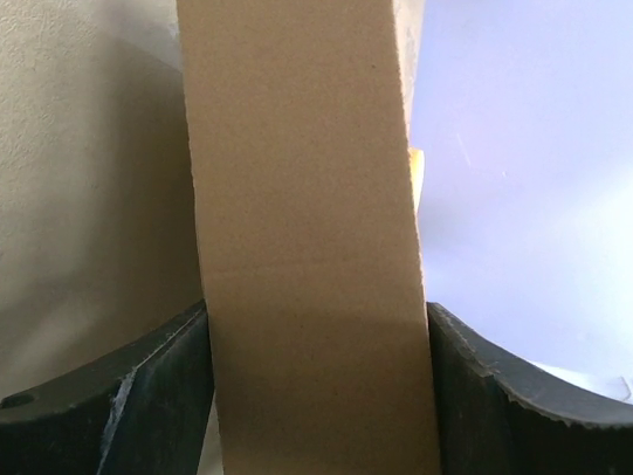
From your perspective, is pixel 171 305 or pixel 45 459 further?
pixel 171 305

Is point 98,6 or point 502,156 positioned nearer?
point 98,6

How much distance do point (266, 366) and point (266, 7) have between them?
0.09 metres

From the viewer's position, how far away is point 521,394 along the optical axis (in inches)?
2.77

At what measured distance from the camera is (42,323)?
0.507 ft

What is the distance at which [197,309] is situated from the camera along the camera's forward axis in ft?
0.42

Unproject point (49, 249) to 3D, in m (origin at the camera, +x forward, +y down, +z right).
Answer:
(0.152, 0.004, -0.086)

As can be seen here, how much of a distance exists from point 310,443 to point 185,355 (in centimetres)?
4.0

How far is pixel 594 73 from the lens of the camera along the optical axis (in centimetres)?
68.8

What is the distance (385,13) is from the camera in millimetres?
113

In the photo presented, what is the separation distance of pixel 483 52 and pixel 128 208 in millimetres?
719

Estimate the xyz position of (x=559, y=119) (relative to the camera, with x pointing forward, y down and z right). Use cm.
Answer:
(72.3, -19.5, 40.3)

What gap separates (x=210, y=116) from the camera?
123mm

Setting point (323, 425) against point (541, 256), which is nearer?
point (323, 425)

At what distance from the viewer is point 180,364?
4.24 inches

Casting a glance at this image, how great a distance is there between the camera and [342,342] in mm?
118

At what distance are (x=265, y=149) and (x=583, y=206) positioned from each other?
780 mm

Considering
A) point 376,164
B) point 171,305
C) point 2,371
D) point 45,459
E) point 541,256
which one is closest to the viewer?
point 45,459

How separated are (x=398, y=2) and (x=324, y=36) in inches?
19.30

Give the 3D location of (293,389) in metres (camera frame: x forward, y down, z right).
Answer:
(0.121, 0.040, -0.006)

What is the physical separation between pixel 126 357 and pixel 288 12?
9.1 centimetres

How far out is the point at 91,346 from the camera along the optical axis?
6.96 inches

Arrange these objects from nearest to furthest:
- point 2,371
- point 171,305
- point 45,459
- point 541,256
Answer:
point 45,459
point 2,371
point 171,305
point 541,256
